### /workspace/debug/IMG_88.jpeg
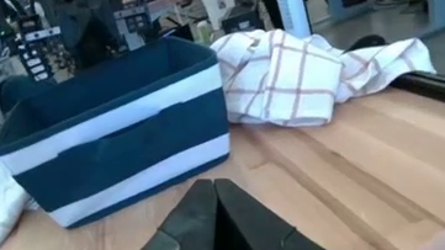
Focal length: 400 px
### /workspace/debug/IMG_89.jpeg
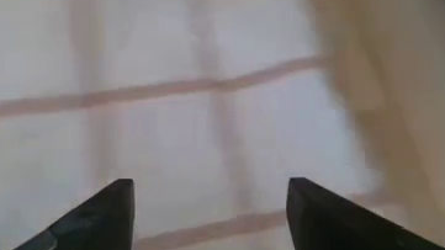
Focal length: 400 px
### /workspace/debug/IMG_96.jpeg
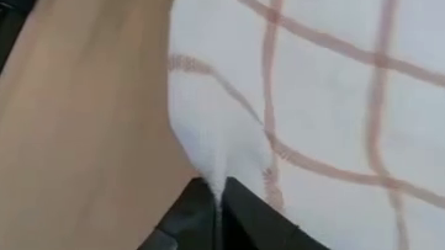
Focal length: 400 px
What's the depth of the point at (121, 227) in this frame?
14.4 cm
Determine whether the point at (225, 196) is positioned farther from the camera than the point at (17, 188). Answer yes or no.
no
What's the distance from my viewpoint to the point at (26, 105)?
14.3 cm
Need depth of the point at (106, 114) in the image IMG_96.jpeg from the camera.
15.1 cm
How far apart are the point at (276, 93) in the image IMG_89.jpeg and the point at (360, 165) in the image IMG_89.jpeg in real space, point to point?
5.2 cm
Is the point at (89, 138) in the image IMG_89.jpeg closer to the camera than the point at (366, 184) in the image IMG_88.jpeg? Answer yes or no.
yes
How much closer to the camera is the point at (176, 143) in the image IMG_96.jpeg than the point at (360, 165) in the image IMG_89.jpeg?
4.0 cm
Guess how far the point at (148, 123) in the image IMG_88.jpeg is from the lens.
43.4 cm
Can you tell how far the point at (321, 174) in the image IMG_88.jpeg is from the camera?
42.0 cm
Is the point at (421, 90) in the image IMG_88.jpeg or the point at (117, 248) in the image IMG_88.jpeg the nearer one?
the point at (117, 248) in the image IMG_88.jpeg
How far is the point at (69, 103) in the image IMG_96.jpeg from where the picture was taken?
14.8 cm
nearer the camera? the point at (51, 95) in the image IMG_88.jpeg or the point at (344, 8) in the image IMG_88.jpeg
the point at (51, 95) in the image IMG_88.jpeg
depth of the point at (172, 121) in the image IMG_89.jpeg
17.5 cm
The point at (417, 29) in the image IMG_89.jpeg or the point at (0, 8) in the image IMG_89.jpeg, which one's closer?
the point at (0, 8) in the image IMG_89.jpeg
